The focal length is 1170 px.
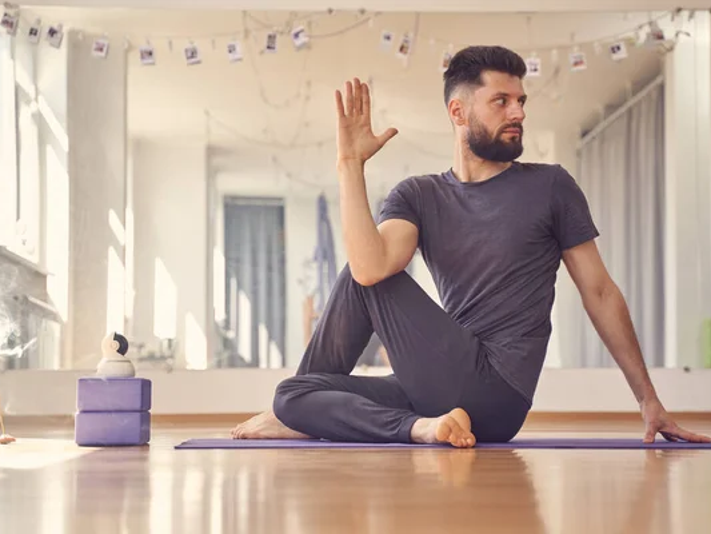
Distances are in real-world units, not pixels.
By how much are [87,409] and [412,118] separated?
3.21 meters

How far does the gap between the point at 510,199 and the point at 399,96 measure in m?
3.18

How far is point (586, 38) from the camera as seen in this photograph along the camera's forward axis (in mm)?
5829

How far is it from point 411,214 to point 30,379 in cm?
335

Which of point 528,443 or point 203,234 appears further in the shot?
point 203,234

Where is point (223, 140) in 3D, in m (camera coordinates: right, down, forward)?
(-0.65, -0.62, 5.69)

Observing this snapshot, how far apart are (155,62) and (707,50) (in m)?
2.75

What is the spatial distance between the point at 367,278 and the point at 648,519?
1375 mm

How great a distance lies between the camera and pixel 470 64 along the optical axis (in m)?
2.82

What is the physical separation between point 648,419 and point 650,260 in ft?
10.7

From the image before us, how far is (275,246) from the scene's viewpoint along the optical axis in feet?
18.4

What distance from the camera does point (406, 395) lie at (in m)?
2.78

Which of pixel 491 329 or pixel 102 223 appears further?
pixel 102 223

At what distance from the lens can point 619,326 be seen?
2.69 meters

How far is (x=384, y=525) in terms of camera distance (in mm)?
1174

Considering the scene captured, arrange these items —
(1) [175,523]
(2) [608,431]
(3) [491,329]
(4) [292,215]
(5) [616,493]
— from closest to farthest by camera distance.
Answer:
(1) [175,523]
(5) [616,493]
(3) [491,329]
(2) [608,431]
(4) [292,215]

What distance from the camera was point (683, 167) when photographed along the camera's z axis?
19.1 feet

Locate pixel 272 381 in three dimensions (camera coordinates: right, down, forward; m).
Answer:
(-0.40, 0.55, 5.61)

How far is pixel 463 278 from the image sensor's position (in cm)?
270

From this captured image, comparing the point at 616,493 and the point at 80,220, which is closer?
the point at 616,493

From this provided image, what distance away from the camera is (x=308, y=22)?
18.8 ft

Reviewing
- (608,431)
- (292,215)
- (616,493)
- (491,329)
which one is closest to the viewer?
(616,493)

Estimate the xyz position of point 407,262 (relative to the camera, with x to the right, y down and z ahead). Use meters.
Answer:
(0.12, -0.01, 2.61)
